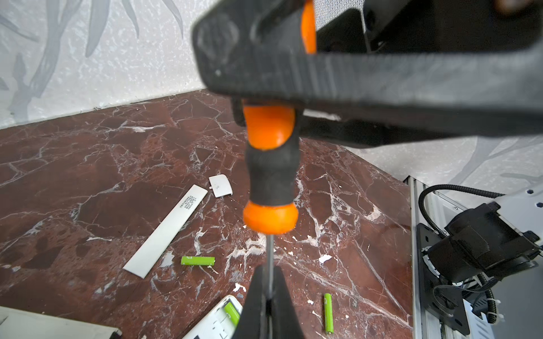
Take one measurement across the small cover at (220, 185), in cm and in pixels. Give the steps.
Real size ≈ 4.6 cm
Edges: (217, 174), (223, 196)
Size in pixels = √((223 - 217)² + (196 - 174)²) = 23 px
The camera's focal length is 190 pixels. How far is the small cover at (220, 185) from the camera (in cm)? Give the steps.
Distance from the camera = focal length × real size / size in pixels = 190 × 4.6 / 23 = 38.0 cm
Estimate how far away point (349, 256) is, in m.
0.343
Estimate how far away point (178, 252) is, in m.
0.268
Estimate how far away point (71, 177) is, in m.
0.300
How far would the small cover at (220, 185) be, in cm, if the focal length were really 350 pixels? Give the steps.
Distance from the camera = focal length × real size / size in pixels = 350 × 4.6 / 23 = 70.0 cm
